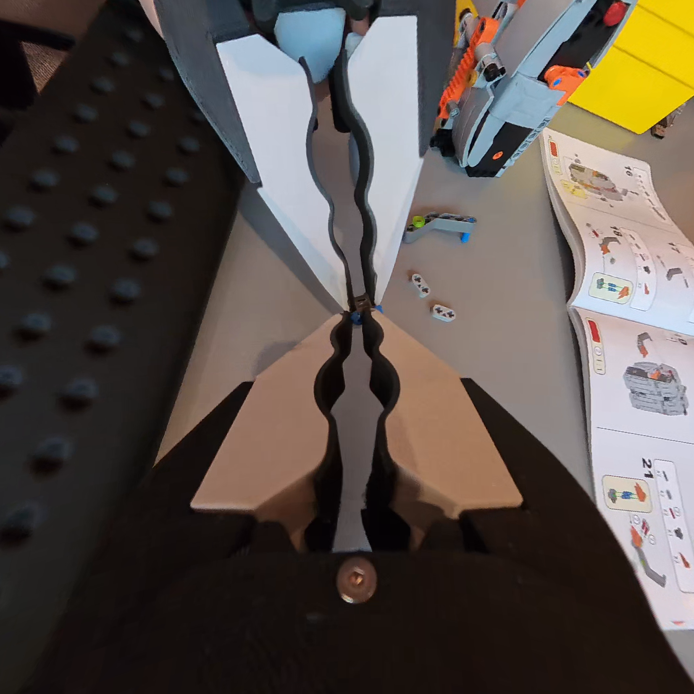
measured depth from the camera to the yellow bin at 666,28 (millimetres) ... 251
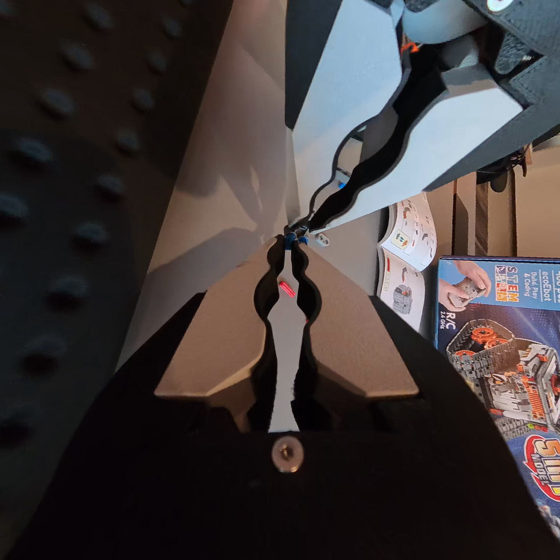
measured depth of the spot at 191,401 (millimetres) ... 66
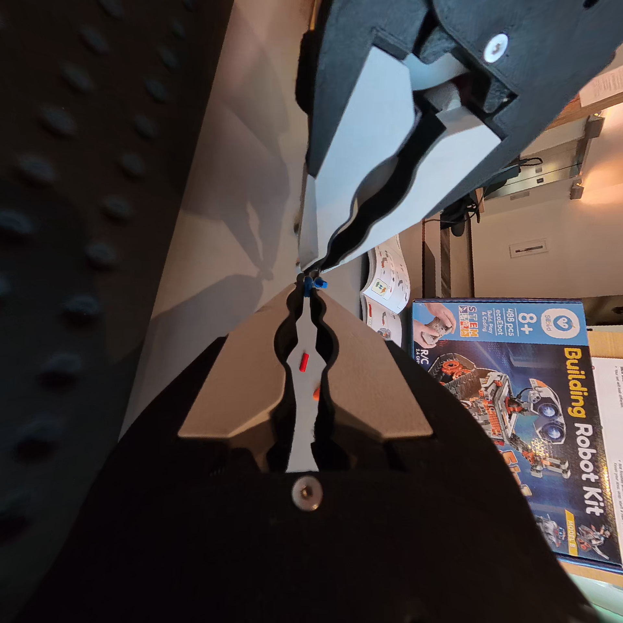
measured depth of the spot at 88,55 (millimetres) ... 105
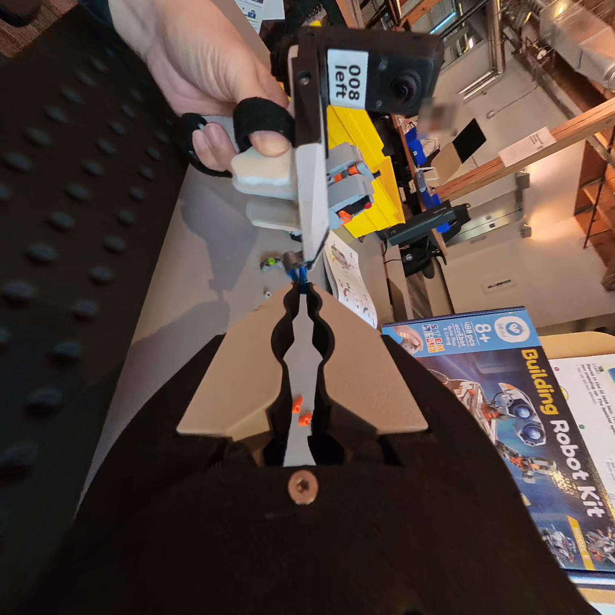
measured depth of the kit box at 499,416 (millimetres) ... 359
